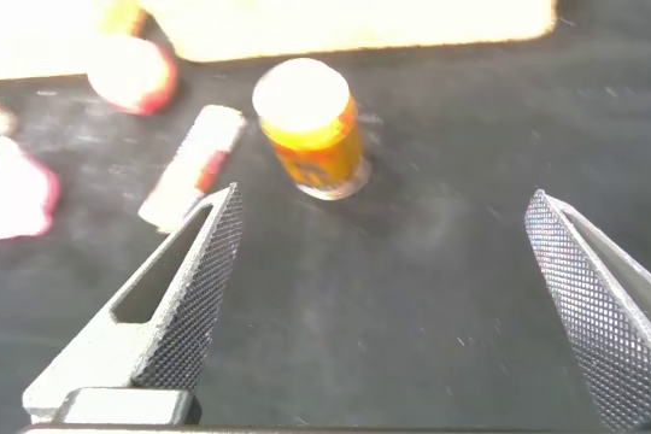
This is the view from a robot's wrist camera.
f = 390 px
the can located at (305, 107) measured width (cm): 6
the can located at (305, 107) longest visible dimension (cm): 11
